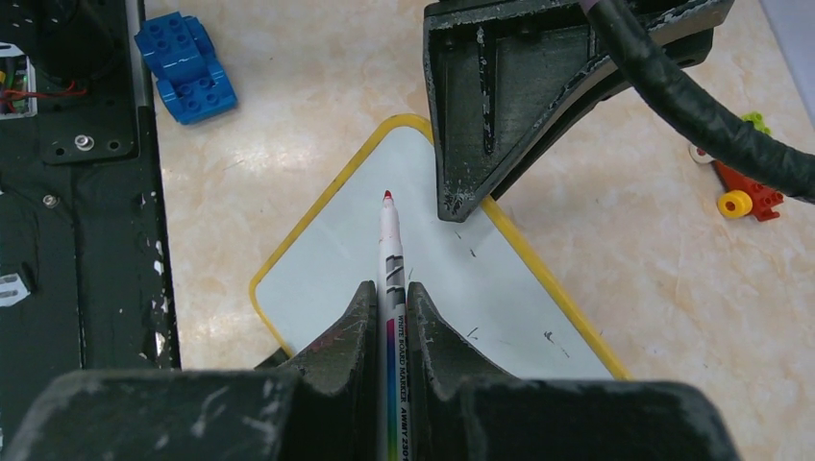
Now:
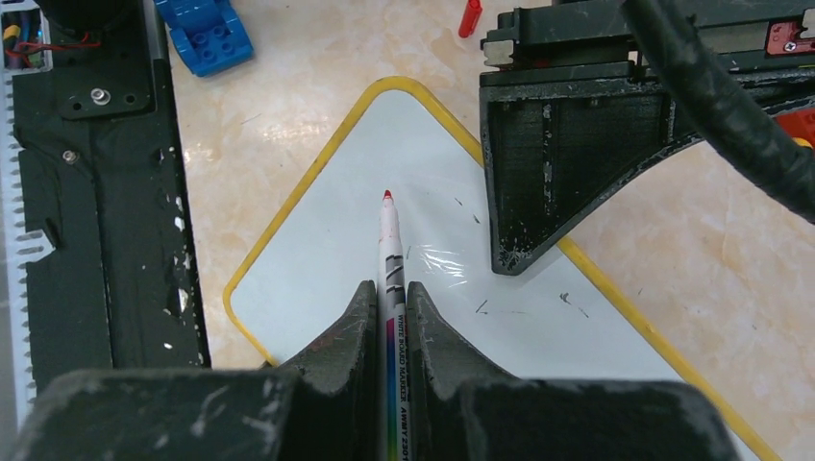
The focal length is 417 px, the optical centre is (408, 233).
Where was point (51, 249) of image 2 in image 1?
[26, 293]
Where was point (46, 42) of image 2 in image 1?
[31, 90]
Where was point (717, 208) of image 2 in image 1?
[670, 254]
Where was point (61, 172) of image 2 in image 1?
[41, 216]
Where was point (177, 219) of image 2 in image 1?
[156, 263]
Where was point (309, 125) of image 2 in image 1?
[289, 172]
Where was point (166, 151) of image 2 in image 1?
[148, 195]
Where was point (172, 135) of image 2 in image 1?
[154, 180]
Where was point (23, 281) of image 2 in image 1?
out of view
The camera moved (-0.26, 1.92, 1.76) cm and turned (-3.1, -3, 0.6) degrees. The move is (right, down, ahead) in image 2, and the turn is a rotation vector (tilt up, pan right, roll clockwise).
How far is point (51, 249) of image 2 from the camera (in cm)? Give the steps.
Same point in image 1: (26, 293)
Lens distortion: small
Without the rotation = (26, 293) rotated by (3.1, 3, -0.6) degrees = (67, 272)
Parallax in y = 272 - 249 = 23 px
Pixels from centre = 272 - 233 = 39 px
Depth = (focal length * move down - pixels from centre * move ahead) / parallax = (417 * 1.92 - 39 * 1.76) / 23 = (800.64 - 68.64) / 23 = 732 / 23 = 31.8 cm
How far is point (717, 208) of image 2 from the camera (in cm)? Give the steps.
Same point in image 1: (670, 254)
Lens distortion: small
Without the rotation = (670, 254) rotated by (3.1, 3, -0.6) degrees = (701, 229)
Parallax in y = 229 - 208 = 21 px
Pixels from centre = 229 - 233 = -4 px
Depth = (focal length * move down - pixels from centre * move ahead) / parallax = (417 * 1.92 - (-4) * 1.76) / 21 = (800.64 - (-7.04)) / 21 = 807.68 / 21 = 38.5 cm
